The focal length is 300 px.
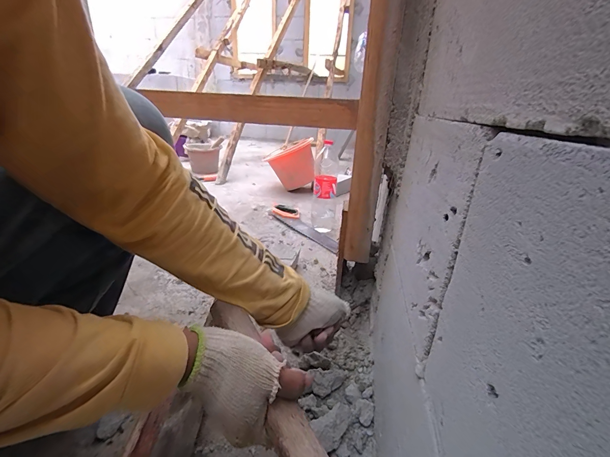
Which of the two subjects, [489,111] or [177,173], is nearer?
[489,111]

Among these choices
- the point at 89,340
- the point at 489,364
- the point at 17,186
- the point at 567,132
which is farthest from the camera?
the point at 17,186

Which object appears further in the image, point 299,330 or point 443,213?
point 299,330

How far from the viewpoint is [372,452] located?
0.411 meters

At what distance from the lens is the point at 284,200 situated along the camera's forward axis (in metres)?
1.438

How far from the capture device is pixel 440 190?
27.1 cm

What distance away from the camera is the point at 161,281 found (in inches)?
30.90

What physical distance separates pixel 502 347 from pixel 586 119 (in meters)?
0.099

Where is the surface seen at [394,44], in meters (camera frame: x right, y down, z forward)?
(0.138, -0.283, 0.465)

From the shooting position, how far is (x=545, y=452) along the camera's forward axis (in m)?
0.104

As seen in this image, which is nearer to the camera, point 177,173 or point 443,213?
point 443,213

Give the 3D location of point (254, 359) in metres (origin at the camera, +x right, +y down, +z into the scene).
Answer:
(-0.047, 0.120, 0.278)

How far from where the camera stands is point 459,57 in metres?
0.261

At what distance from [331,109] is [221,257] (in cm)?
41.7

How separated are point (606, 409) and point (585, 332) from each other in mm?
21

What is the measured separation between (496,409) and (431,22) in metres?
0.459

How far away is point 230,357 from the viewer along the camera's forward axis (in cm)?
27.5

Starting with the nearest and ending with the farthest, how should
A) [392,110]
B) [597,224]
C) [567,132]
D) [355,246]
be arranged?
[597,224]
[567,132]
[392,110]
[355,246]

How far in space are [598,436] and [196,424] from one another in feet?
1.434

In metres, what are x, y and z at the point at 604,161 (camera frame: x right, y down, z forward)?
(0.093, -0.021, 0.094)

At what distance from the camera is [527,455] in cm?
11.2

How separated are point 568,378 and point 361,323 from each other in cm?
56.0

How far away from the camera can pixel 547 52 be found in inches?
5.11
